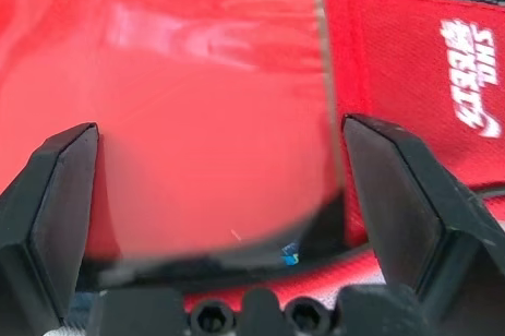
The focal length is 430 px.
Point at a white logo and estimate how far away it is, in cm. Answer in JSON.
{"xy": [469, 45], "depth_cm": 13.8}
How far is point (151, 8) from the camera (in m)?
0.15
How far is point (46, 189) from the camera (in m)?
0.09
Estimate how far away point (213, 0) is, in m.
0.15
